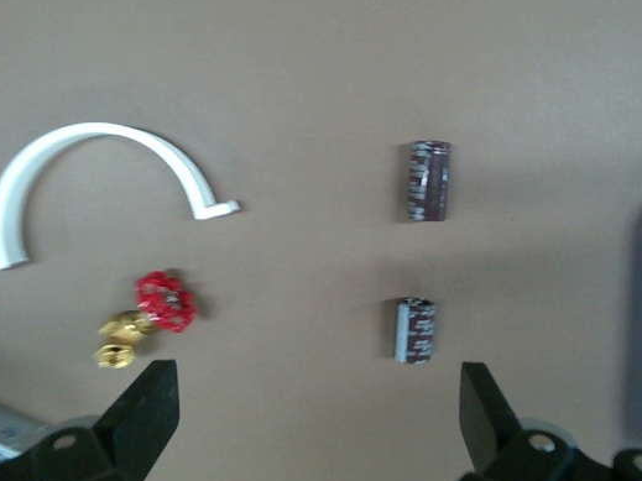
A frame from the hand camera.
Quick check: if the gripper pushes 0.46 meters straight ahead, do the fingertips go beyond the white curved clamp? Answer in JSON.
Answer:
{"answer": true}
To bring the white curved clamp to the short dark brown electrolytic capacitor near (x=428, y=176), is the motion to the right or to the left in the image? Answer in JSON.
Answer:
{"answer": "right"}
